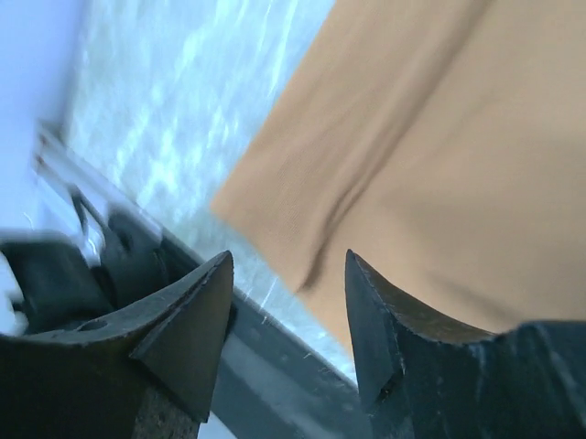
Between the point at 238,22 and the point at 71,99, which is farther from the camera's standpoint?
the point at 71,99

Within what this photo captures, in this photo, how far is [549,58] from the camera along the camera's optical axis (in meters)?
0.19

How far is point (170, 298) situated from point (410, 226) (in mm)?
179

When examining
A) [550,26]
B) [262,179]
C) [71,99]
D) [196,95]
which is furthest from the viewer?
[71,99]

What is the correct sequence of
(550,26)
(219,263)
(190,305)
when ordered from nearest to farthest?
(190,305)
(219,263)
(550,26)

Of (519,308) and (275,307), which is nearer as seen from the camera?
(519,308)

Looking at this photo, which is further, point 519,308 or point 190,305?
point 519,308

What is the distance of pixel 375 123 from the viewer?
0.24m

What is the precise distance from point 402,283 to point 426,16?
0.17m

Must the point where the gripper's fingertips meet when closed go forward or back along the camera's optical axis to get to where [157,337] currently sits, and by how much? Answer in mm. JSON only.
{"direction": "back", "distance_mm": 77}

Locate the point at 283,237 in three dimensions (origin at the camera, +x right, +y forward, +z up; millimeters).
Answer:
(-14, 292, -16)

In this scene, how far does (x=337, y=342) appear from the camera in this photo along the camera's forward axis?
27.2cm

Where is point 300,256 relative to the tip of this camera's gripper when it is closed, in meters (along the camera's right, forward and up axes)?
(0.006, 0.135, -0.012)

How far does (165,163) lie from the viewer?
0.36m

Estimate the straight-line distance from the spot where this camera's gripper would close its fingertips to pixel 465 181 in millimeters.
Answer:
132

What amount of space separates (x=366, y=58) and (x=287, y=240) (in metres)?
0.15

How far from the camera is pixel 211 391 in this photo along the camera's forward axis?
11.5cm

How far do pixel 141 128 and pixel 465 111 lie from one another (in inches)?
12.50

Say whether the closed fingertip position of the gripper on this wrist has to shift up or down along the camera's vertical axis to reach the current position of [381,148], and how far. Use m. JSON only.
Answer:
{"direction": "up", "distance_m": 0.066}

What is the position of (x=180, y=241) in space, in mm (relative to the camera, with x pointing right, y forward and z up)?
(-119, 359, -24)

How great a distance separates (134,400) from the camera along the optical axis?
63mm

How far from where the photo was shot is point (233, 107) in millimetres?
312

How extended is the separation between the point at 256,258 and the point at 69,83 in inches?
15.18

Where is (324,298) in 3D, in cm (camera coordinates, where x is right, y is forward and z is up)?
(1.9, 27.5, -6.2)

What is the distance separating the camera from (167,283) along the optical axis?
1.143 ft

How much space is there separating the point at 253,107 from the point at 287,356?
0.21 m

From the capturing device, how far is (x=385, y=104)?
240 mm
